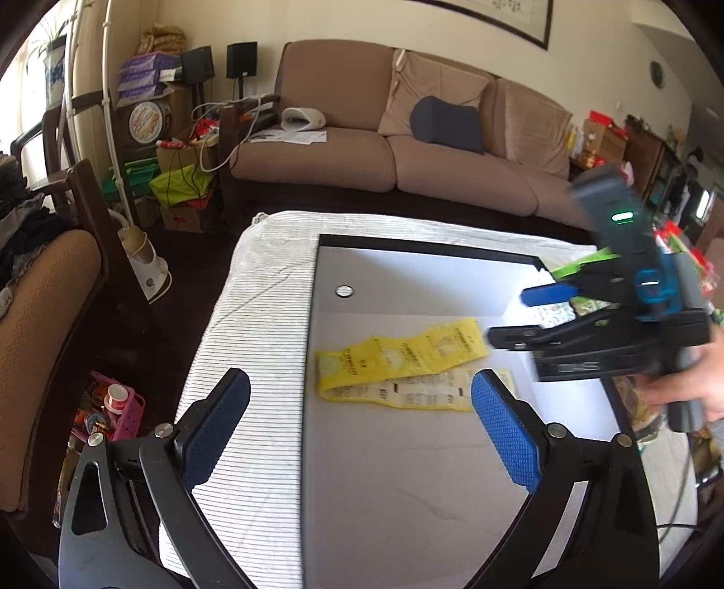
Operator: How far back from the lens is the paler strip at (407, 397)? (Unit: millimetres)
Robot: 262 millimetres
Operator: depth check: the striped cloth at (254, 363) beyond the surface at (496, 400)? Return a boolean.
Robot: true
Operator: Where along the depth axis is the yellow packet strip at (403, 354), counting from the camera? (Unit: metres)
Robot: 0.295 metres
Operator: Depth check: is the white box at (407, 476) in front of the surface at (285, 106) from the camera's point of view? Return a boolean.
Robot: true
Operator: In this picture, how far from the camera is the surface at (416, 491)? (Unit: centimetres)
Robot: 19.3 centimetres
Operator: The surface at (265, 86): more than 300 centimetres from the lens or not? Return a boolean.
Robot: false
